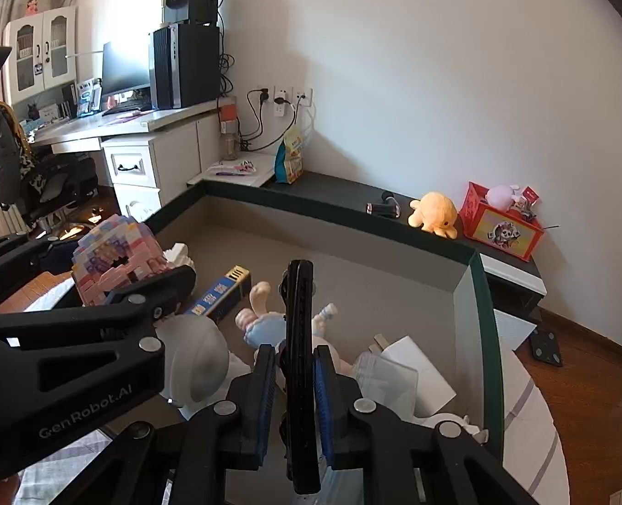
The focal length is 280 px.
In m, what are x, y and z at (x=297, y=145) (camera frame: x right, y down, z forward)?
(-0.052, -0.448, 1.121)

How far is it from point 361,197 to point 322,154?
285 millimetres

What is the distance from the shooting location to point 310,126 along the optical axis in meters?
1.151

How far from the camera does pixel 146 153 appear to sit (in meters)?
0.808

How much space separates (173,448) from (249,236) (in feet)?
0.788

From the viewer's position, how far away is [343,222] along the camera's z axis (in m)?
0.254

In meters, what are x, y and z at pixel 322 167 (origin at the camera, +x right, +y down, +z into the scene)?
(0.053, -0.386, 1.244)

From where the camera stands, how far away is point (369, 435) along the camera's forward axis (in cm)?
6.2

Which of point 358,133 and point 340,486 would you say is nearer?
point 340,486

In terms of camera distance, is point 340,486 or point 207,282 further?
point 207,282

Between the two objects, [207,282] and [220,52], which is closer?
[207,282]

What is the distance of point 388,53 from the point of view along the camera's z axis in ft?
2.879

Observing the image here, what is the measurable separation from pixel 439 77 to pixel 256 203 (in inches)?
41.06

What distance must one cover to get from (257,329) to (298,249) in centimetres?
12.2

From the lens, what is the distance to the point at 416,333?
210 millimetres

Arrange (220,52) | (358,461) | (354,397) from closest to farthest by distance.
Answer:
(358,461)
(354,397)
(220,52)

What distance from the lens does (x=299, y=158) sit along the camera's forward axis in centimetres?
115.6

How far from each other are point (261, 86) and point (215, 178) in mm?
488

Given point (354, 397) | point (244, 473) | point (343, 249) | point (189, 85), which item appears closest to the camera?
point (354, 397)

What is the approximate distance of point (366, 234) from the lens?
0.253 metres

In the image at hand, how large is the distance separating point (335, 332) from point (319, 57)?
1.152m

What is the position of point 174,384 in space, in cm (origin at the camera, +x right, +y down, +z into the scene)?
(-5.9, 5.6, 10.3)

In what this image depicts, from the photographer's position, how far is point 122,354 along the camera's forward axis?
65mm
